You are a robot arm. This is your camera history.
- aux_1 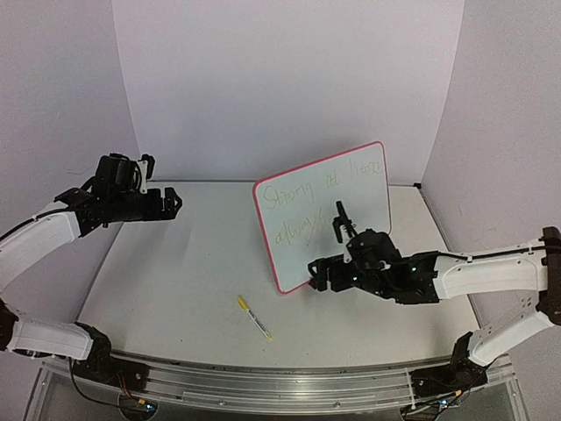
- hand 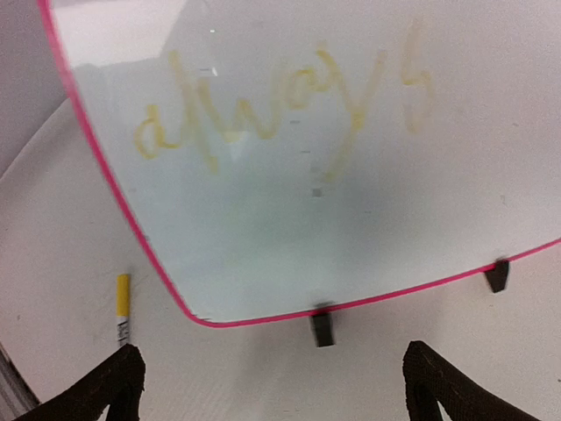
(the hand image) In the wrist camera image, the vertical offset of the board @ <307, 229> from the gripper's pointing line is 0.002 meters up.
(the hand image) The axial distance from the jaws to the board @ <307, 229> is 0.088 meters.
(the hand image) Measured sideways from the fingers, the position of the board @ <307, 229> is 0.017 meters to the right.
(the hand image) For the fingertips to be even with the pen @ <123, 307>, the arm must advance 0.130 meters.
